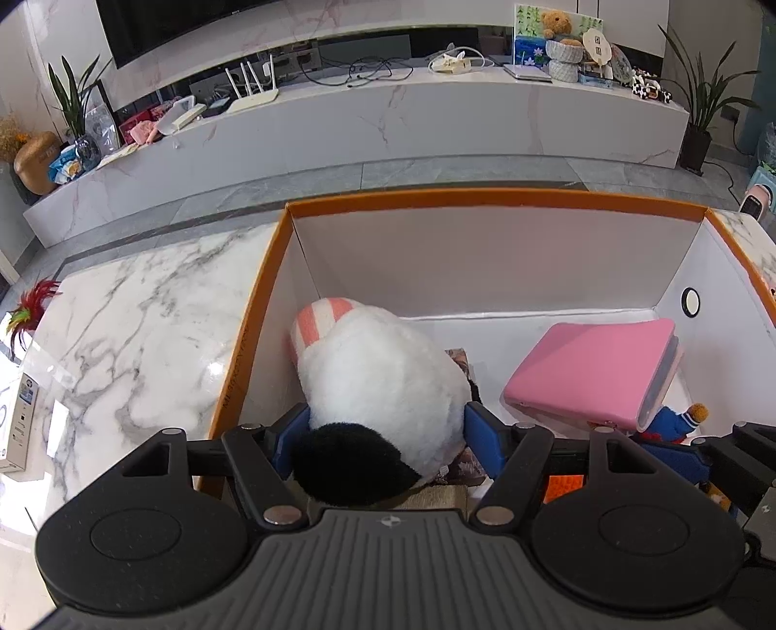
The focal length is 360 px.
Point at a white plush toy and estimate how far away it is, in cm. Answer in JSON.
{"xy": [379, 378], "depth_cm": 13.0}
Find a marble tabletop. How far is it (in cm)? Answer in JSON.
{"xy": [136, 320], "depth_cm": 32.8}
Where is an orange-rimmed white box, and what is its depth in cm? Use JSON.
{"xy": [485, 199], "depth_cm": 19.4}
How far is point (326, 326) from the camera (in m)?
0.174
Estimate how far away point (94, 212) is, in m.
1.300
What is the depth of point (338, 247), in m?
0.226
